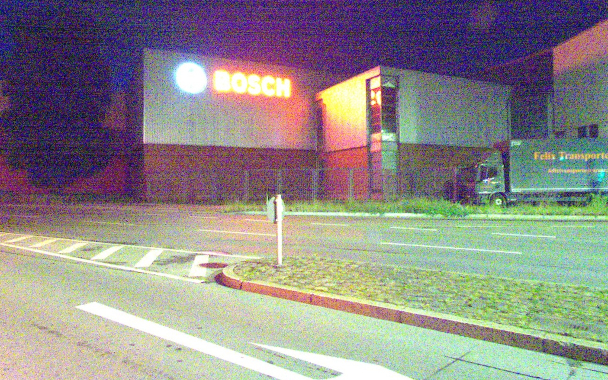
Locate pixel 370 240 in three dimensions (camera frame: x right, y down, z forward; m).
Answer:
(1.63, 1.21, 10.71)

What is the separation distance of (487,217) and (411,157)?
13634 mm

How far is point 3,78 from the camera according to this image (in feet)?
119

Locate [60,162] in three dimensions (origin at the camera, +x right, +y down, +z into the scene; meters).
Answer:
(-20.96, -2.35, 36.61)

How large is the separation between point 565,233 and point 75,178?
45.3 m

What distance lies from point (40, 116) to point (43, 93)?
1.94 m

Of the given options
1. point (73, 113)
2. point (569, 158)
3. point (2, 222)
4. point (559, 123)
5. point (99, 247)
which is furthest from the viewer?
point (73, 113)

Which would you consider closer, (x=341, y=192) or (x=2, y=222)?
(x=2, y=222)

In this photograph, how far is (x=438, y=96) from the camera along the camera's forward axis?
109 ft

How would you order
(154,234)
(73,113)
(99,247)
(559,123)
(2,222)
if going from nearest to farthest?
(99,247) → (154,234) → (2,222) → (559,123) → (73,113)

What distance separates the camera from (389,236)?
37.7ft

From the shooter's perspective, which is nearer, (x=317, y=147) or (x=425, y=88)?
(x=425, y=88)

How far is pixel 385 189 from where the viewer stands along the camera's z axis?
29832 millimetres

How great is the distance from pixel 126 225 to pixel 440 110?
85.1ft

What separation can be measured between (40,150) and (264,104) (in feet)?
67.3

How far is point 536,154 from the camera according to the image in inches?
939

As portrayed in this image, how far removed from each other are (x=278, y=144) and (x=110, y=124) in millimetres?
20793

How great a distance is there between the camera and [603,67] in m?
27.9

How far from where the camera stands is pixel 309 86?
3968 centimetres

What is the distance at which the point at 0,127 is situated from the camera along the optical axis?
3521cm

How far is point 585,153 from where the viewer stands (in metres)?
23.6

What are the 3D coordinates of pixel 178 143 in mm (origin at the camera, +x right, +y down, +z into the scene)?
(-10006, -3583, 34018)
